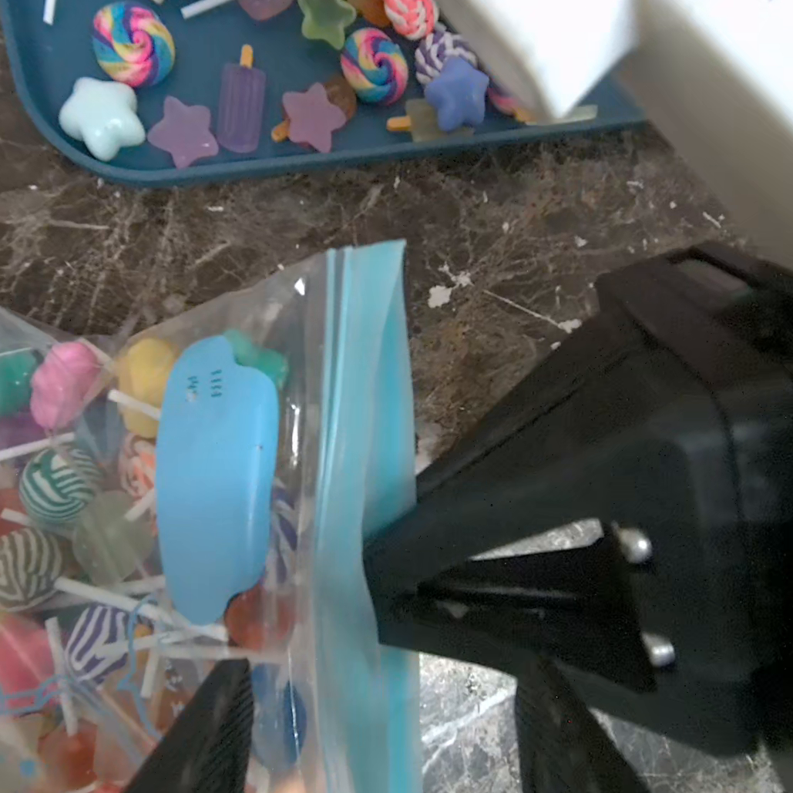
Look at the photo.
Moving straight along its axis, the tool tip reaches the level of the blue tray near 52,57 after 13.4 centimetres.
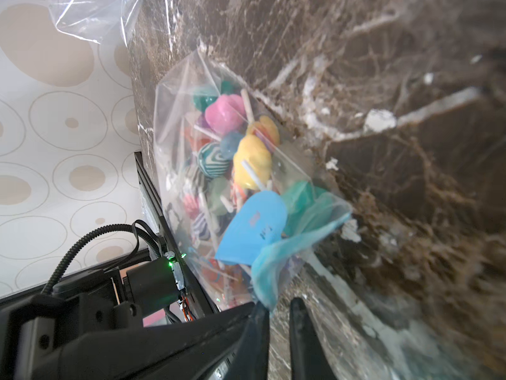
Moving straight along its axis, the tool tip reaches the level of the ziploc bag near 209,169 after 5.6 centimetres.
